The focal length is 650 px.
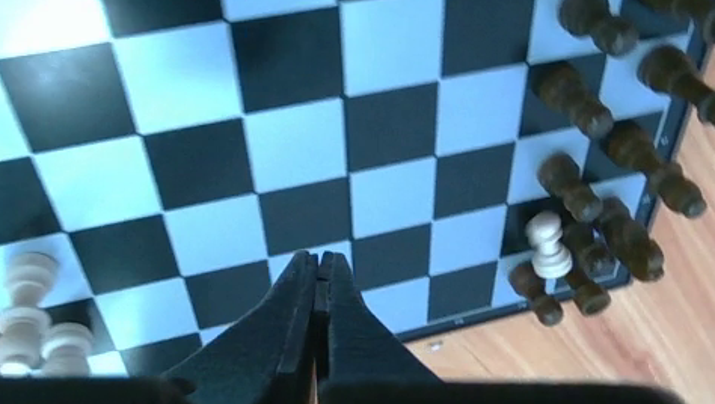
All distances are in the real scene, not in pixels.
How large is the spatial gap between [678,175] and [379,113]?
11.0 cm

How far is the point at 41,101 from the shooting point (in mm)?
179

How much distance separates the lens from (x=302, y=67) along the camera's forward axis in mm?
196

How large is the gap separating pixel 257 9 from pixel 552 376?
301 millimetres

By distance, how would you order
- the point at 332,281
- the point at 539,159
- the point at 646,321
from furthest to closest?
the point at 646,321 > the point at 539,159 > the point at 332,281

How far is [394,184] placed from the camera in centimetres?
23.6

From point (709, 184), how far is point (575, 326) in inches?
4.08

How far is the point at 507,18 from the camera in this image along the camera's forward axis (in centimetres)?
20.5

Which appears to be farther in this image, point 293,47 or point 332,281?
point 293,47

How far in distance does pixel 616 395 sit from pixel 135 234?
20.5cm

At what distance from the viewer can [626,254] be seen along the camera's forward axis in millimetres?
258

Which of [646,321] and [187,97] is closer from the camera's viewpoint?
[187,97]

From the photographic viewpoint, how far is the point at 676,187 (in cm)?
23.0

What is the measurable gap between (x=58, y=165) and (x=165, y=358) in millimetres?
102

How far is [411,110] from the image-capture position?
217 mm

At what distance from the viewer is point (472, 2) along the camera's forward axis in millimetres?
197

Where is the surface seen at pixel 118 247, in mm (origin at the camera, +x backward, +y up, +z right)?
(-220, -16, -81)

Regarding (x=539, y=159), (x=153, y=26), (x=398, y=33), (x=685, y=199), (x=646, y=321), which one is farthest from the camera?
(x=646, y=321)

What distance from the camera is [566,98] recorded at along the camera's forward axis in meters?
0.217

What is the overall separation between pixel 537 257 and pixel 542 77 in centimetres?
8.5

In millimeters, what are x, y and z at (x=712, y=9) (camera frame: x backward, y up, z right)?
(-187, 56, 103)

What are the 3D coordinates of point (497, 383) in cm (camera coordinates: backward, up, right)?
(-3.4, -0.9, 0.7)

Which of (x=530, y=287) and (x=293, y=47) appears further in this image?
(x=530, y=287)
